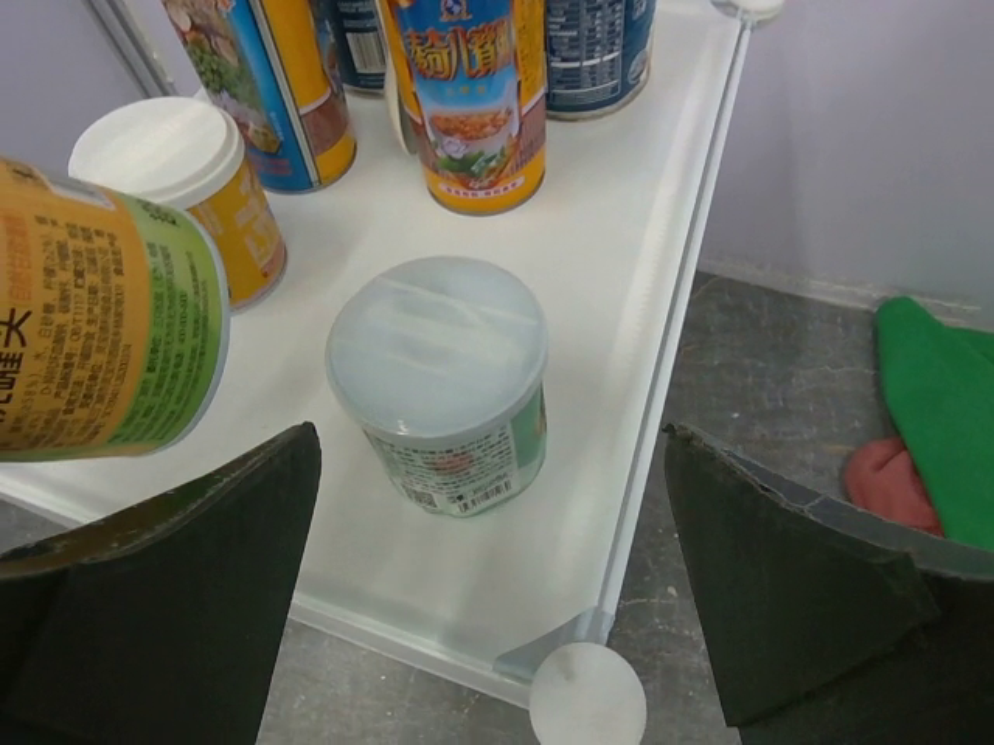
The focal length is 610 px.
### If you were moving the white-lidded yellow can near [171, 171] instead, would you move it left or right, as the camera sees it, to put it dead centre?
right

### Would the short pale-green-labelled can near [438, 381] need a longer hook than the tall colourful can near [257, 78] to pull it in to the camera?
no

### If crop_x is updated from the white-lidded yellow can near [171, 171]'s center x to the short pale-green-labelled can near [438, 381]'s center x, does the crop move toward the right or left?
right

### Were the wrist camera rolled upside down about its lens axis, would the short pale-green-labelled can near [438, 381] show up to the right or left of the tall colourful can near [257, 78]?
left

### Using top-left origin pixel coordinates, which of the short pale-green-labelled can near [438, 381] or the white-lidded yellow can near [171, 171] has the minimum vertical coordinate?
the white-lidded yellow can

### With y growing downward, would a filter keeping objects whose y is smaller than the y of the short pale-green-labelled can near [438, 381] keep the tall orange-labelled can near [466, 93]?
yes

